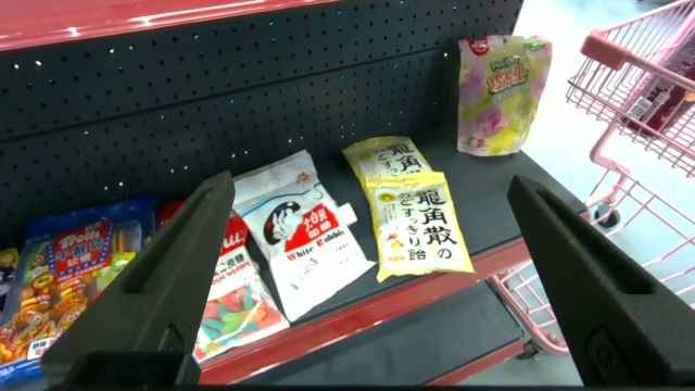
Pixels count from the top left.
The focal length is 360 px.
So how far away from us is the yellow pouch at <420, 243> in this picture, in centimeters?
~49.8 centimeters
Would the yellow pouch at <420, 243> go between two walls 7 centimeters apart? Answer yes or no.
no
